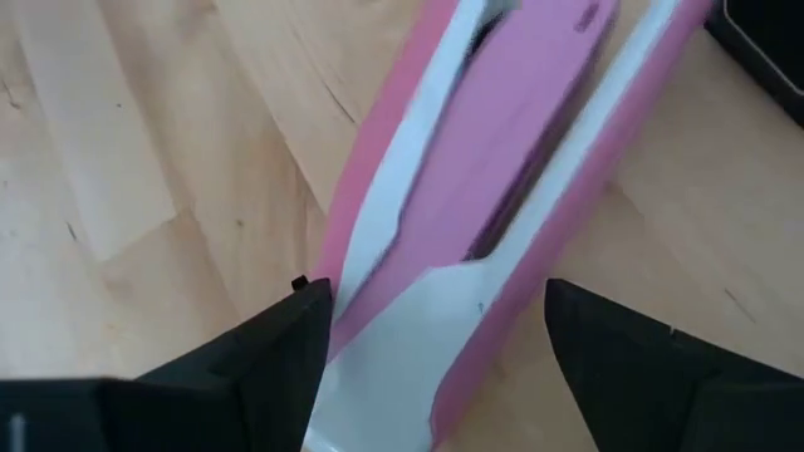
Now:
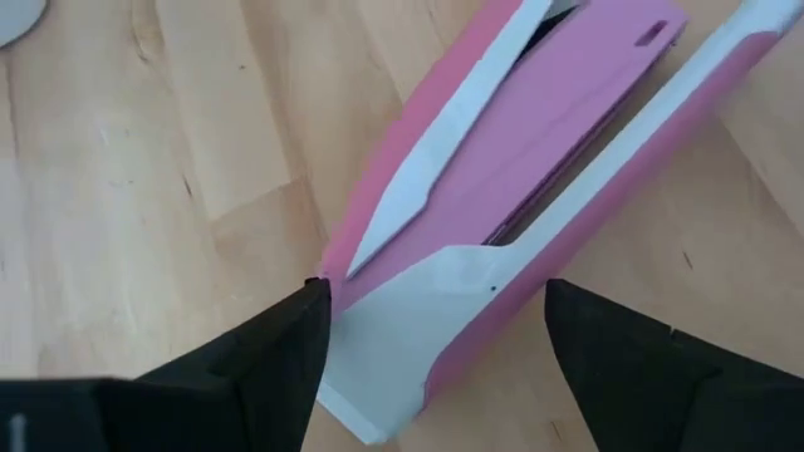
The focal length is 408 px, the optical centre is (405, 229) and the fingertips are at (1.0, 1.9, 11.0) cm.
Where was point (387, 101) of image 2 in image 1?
[262, 125]
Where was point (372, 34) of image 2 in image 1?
[242, 59]
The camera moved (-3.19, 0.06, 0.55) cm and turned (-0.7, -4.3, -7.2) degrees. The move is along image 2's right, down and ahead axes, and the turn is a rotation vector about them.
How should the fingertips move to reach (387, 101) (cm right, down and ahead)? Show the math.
Same point in image 1: (262, 125)
Lens distortion: small
Corrected for the turn = (262, 125) rotated by (0.7, 4.3, 7.2) degrees = (309, 107)
Shift in x = 309 - 387 = -78 px
Pixels from centre = 309 - 405 = -96 px
Depth = (focal length * move right - pixels from centre * move ahead) / shift = (408 * (-3.19) - (-96) * 0.55) / (-78) = (-1301.52 - (-52.8)) / (-78) = -1248.72 / (-78) = 16.0 cm
Right of the camera = (x - centre x) * depth / focal length = (387 - 405) * 16.0 / 408 = -0.7 cm
Down from the camera = (y - centre y) * depth / focal length = (101 - 229) * 16.0 / 408 = -5.0 cm
Offset = (right, down, depth) - fingertips = (-0.7, -5.0, 16.0) - (1.0, 1.9, 11.0) = (-1.7, -6.9, 5.0) cm
If I closed now, would that point be between the fingertips? no
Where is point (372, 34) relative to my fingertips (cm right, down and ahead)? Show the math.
Same point in image 1: (242, 59)
Lens distortion: small
Corrected for the turn = (242, 59) rotated by (0.7, 4.3, 7.2) degrees = (298, 41)
Shift in x = 298 - 372 = -74 px
Pixels from centre = 298 - 405 = -107 px
Depth = (focal length * move right - pixels from centre * move ahead) / shift = (408 * (-3.19) - (-107) * 0.55) / (-74) = (-1301.52 - (-58.85)) / (-74) = -1242.67 / (-74) = 16.8 cm
Right of the camera = (x - centre x) * depth / focal length = (372 - 405) * 16.8 / 408 = -1.4 cm
Down from the camera = (y - centre y) * depth / focal length = (34 - 229) * 16.8 / 408 = -8.0 cm
Offset = (right, down, depth) - fingertips = (-1.4, -8.0, 16.8) - (1.0, 1.9, 11.0) = (-2.4, -9.9, 5.8) cm
If I closed now, would that point be between the fingertips? no
